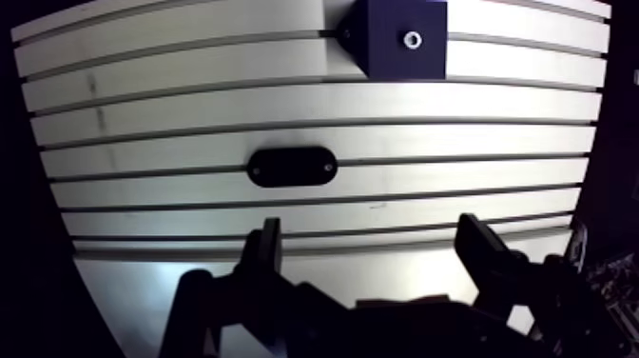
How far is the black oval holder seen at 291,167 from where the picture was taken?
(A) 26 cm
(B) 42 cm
B
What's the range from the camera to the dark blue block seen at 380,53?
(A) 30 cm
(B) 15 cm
A
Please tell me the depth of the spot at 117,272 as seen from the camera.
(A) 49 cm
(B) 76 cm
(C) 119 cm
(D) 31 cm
A
